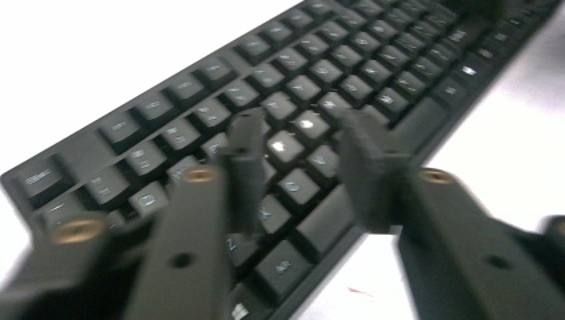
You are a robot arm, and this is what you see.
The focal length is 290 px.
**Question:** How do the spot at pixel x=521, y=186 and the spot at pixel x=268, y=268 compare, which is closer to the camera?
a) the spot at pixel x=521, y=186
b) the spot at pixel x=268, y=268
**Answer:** b

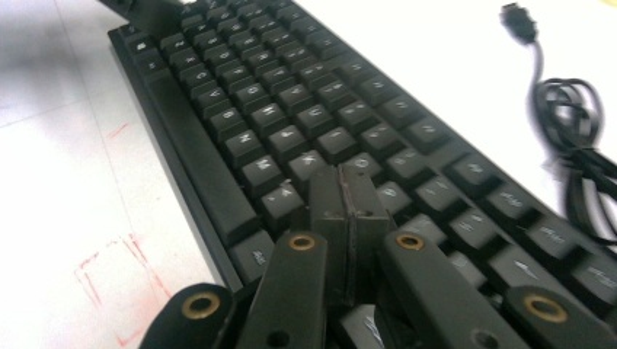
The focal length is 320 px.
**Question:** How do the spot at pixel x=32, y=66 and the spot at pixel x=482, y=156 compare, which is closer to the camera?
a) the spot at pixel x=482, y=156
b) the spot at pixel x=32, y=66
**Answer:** a

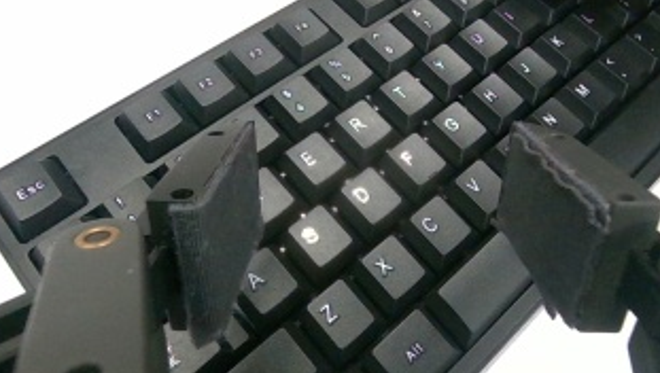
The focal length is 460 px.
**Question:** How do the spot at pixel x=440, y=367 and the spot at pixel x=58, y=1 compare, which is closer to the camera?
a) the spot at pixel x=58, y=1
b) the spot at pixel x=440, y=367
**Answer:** b

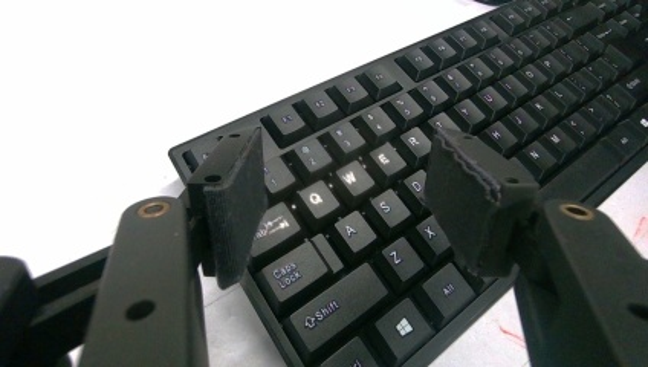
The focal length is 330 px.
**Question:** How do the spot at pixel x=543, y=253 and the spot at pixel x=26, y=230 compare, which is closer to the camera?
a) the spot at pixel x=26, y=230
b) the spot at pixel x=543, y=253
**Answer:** b

